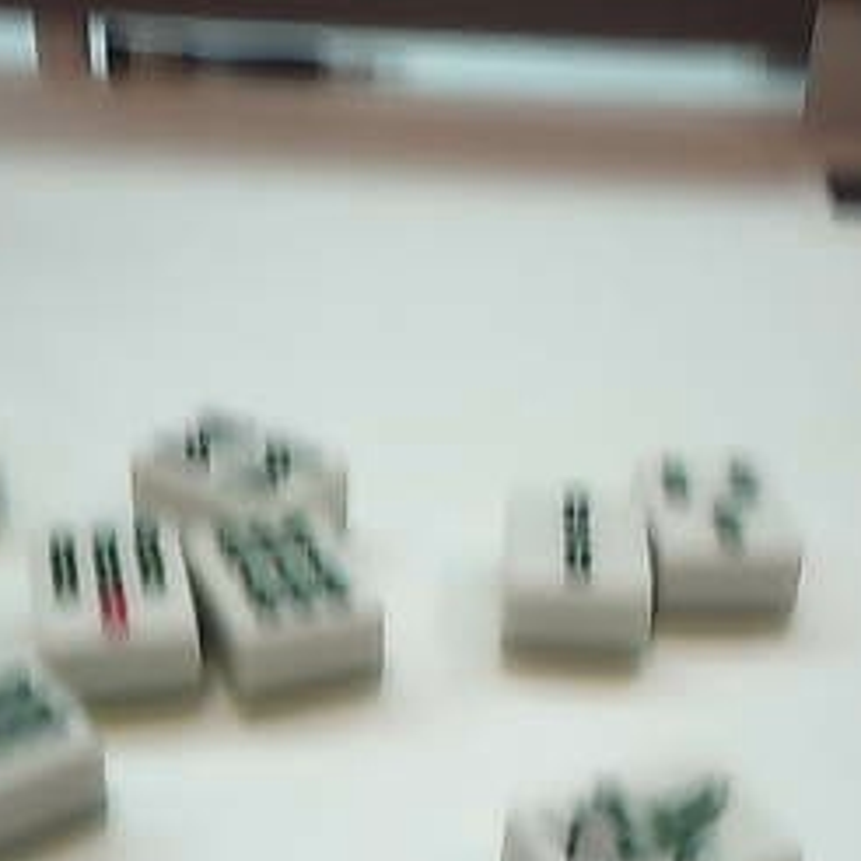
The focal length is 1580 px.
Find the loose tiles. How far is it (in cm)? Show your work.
Location: (89, 635)
Edge pixels: (37, 621), (193, 603)
Size in the image = √((193 − 37)² + (621 − 603)²) = 157 px
Actual size ≈ 3.1 cm
Distance from the camera = focal length × actual size / size in the image = 1580 × 3.1 / 157 = 31.2 cm
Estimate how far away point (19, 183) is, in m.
0.585
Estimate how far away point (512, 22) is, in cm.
68.1
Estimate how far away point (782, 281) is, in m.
0.537
